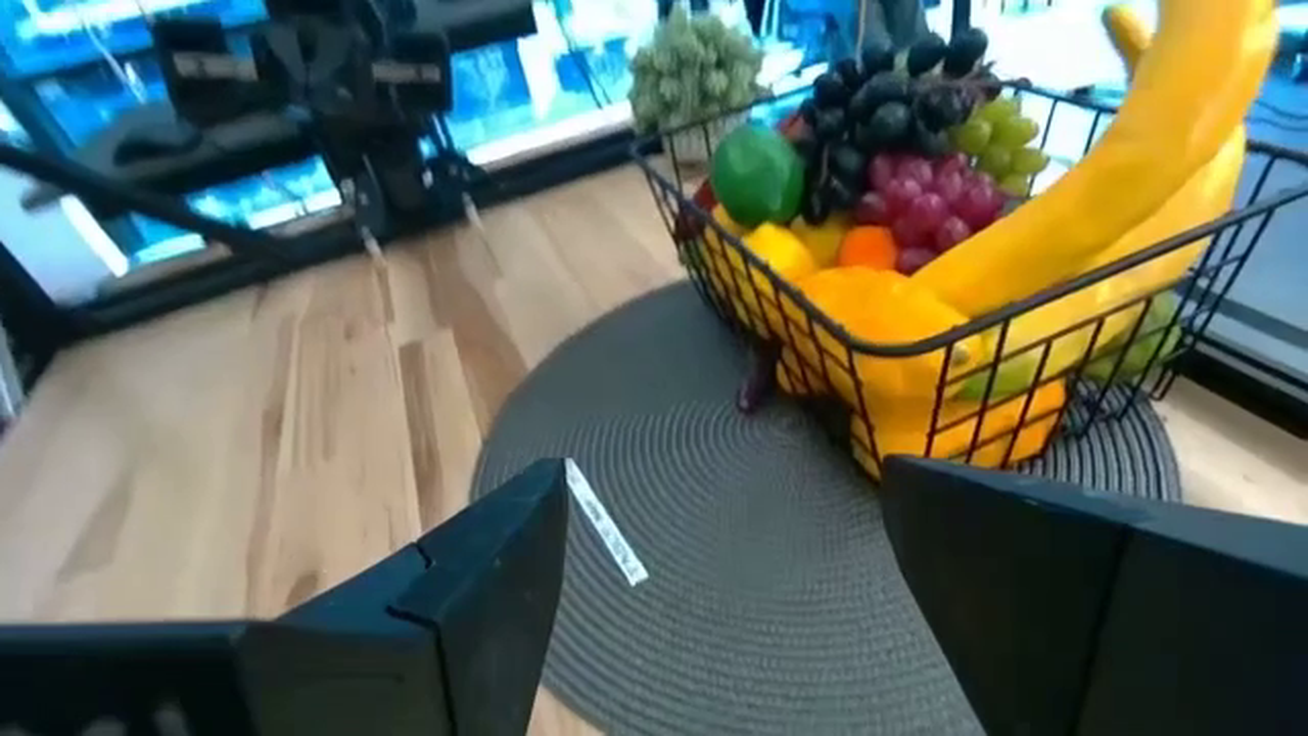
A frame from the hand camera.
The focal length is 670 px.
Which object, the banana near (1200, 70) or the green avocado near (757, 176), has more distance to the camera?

The green avocado is the farther one.

